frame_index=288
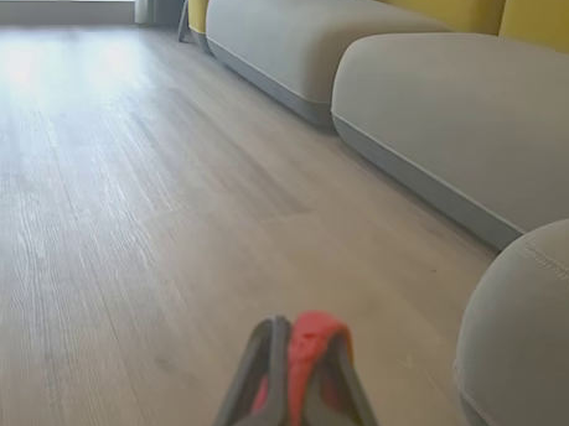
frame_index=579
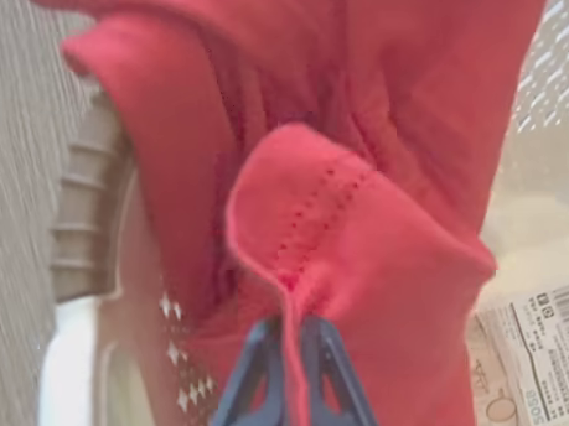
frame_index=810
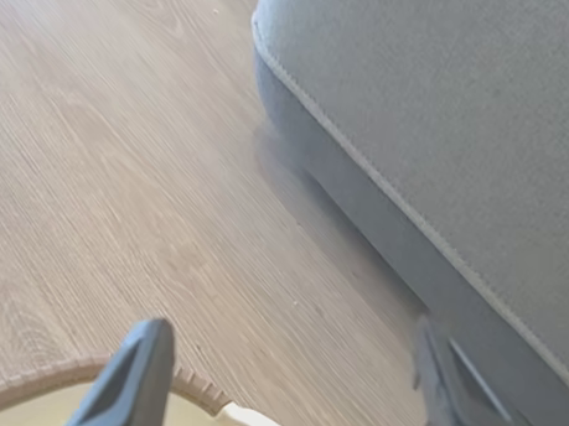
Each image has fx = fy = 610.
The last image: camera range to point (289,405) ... 0.46 m
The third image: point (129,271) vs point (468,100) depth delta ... 0.07 m
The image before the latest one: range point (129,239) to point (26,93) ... 0.20 m
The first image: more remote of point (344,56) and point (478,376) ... point (344,56)
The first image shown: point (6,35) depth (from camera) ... 3.12 m
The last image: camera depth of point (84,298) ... 0.46 m
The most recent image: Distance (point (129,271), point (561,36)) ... 0.36 m
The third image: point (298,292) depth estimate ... 0.54 m
